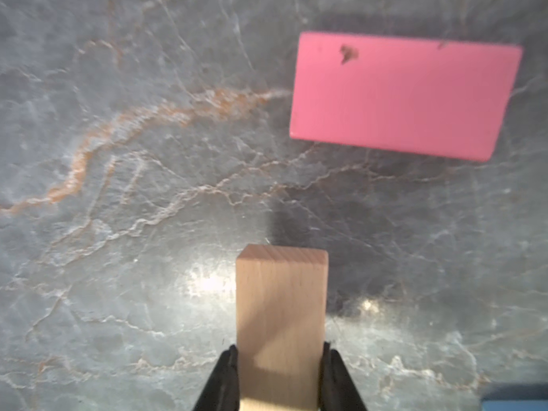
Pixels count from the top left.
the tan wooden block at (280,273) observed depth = 8.2 centimeters
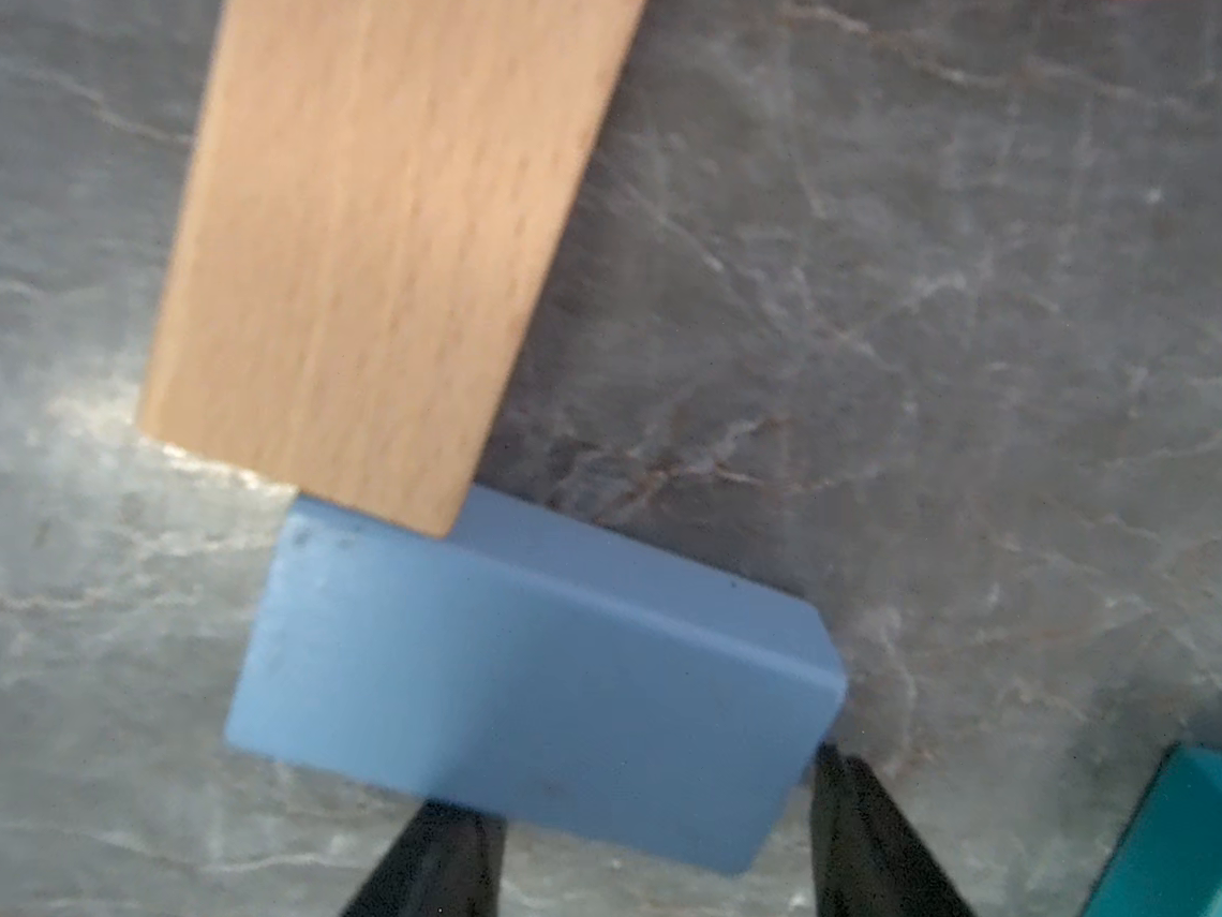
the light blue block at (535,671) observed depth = 7.4 centimeters
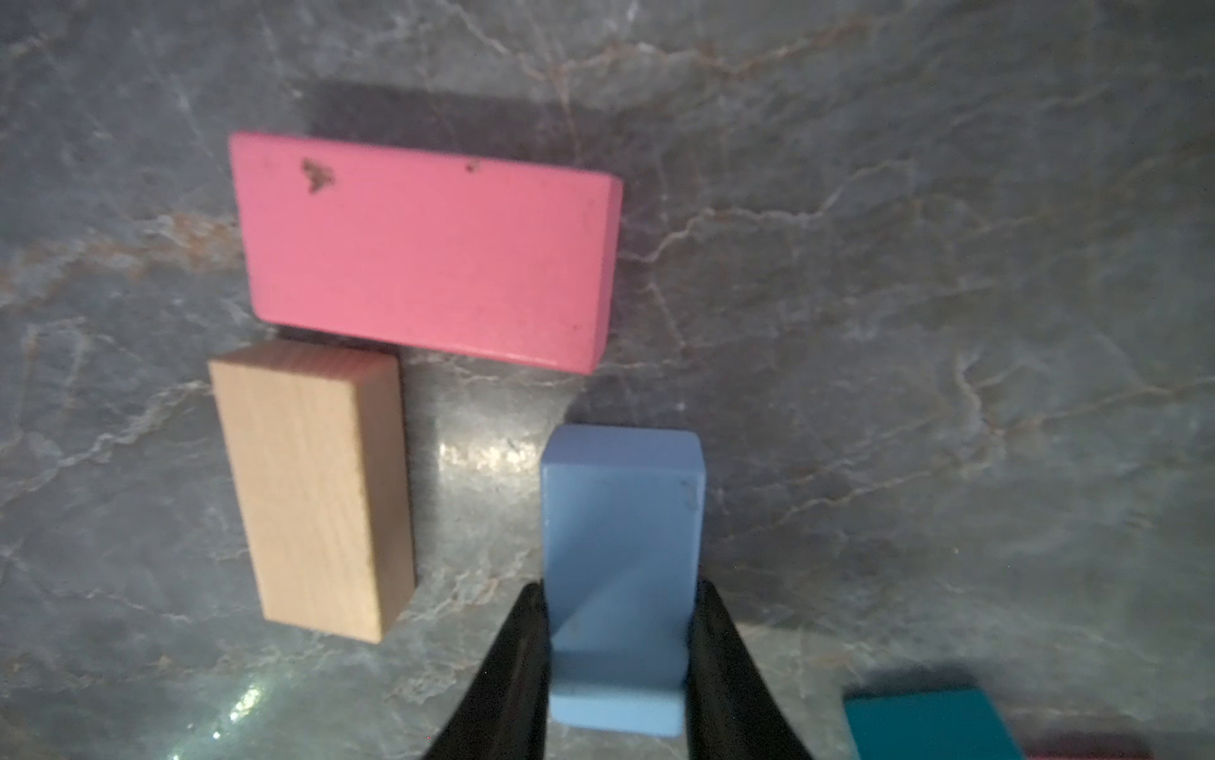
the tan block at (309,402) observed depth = 7.9 centimeters
